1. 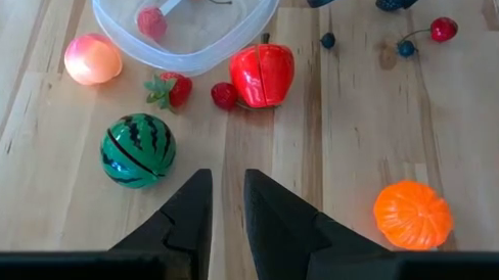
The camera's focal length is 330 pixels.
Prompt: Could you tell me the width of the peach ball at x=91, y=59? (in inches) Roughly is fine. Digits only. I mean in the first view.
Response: 2

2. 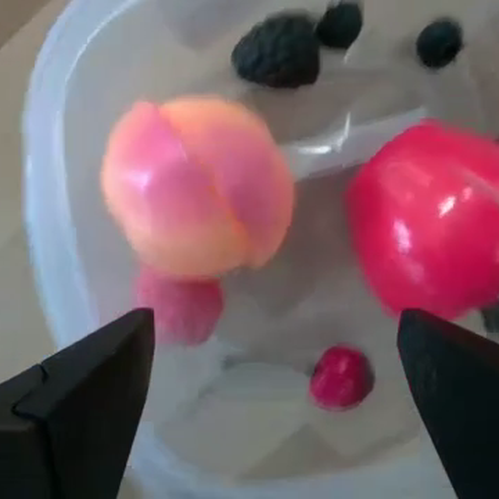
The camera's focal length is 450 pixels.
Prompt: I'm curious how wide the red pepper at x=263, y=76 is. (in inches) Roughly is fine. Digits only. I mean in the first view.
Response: 2

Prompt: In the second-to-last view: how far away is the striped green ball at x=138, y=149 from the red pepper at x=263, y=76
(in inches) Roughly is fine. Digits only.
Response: 5

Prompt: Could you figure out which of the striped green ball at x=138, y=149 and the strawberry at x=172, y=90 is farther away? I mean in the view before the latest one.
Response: strawberry

